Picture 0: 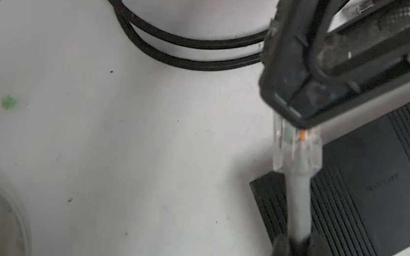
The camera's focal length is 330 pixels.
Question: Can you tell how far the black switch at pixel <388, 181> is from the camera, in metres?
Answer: 0.176 meters or so.

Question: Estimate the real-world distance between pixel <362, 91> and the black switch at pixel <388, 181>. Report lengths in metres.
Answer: roughly 0.132 meters

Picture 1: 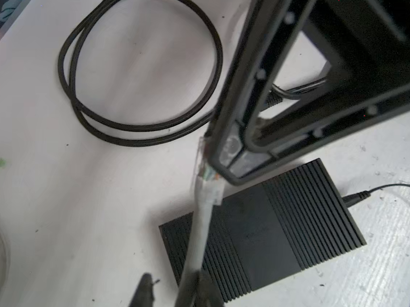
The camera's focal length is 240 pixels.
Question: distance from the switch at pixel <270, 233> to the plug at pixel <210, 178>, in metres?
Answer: Looks like 0.129 meters.

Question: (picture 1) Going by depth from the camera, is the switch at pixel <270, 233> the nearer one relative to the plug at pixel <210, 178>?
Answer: no

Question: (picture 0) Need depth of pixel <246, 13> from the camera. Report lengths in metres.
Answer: Looks like 0.235 meters.

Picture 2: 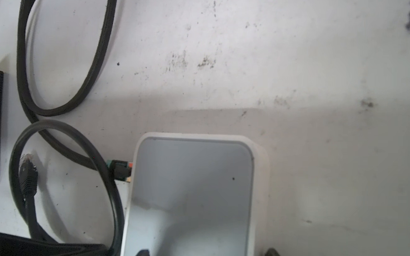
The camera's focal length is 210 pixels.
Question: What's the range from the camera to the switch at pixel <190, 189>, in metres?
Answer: It's roughly 0.094 meters from the lens.

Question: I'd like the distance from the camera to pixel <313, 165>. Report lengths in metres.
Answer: 0.093 meters.

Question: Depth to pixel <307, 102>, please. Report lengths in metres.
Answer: I'd estimate 0.099 meters.

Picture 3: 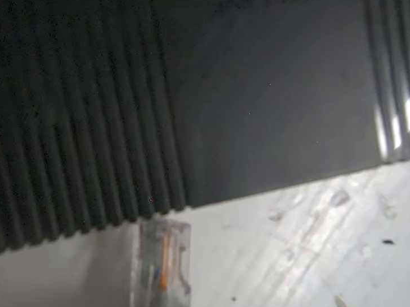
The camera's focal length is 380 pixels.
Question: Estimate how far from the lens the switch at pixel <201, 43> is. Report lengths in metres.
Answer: 0.068 meters.

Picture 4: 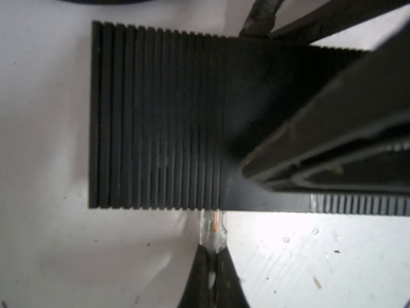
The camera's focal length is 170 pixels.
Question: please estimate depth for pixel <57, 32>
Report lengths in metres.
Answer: Around 0.088 meters.

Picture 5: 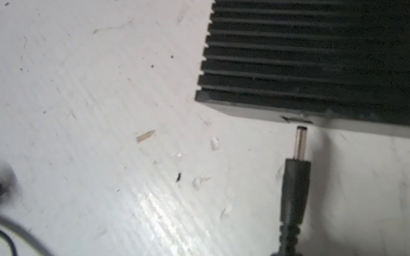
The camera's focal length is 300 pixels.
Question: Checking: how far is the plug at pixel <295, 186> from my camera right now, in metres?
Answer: 0.091 meters from the camera.

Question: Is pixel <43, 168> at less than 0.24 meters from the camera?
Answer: yes

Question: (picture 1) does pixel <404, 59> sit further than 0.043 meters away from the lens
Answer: yes

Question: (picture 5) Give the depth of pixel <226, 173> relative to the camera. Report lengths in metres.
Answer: About 0.114 meters.

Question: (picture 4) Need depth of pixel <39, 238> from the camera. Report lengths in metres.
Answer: Looks like 0.095 meters.

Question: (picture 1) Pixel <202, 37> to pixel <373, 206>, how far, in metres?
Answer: Roughly 0.219 meters in a straight line.

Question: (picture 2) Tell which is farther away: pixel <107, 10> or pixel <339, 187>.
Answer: That's pixel <107, 10>.

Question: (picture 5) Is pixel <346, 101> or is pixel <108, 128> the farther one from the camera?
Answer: The farther one is pixel <108, 128>.

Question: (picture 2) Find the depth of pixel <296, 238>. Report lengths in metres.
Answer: Somewhere near 0.090 meters.

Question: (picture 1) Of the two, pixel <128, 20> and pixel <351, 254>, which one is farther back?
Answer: My answer is pixel <128, 20>.

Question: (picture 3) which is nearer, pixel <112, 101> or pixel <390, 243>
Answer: That would be pixel <112, 101>.

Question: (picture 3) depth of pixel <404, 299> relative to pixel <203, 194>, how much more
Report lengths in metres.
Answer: Pixel <404, 299> is farther by 0.046 meters.

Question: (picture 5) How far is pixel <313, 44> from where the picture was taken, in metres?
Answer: Approximately 0.077 meters.

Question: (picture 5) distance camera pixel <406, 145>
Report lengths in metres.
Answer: Its depth is about 0.085 meters.

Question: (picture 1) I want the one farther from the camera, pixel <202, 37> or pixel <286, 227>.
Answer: The more distant is pixel <202, 37>.

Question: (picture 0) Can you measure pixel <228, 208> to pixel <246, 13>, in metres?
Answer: It comes to 0.126 meters.

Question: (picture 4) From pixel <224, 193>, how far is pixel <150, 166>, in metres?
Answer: approx 0.031 meters

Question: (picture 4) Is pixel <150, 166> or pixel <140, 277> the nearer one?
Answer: The nearer one is pixel <150, 166>.

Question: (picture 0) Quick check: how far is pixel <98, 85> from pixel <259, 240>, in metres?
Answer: That's roughly 0.151 meters.

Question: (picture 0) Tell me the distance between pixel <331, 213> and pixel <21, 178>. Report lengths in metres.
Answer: That's roughly 0.208 meters.

